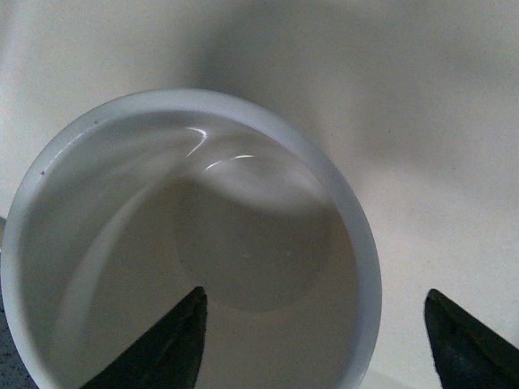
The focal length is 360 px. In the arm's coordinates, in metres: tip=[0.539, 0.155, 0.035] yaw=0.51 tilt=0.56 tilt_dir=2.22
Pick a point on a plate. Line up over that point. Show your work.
Plate: at (438, 103)
Where the gripper would land: (315, 273)
Error right in the picture: about 0.052 m
Error up in the picture: about 0.074 m
Picture right, in the arm's axes = (cos(yaw), sin(yaw)) = (cos(0.51), sin(0.51)) = (0.873, 0.488)
Picture up, in the arm's axes = (-sin(yaw), cos(yaw)) = (-0.488, 0.873)
Move = error right * picture right + error up * picture up = 0.052 * (0.873, 0.488) + 0.074 * (-0.488, 0.873) = (0.009, 0.090) m
Target = tip + move = (0.539, 0.155) + (0.009, 0.090) = (0.548, 0.245) m
Length of the move = sqrt(0.009^2 + 0.090^2) = 0.090 m
Lined up before moving (within 0.02 m)? 0.090 >= 0.02, so no
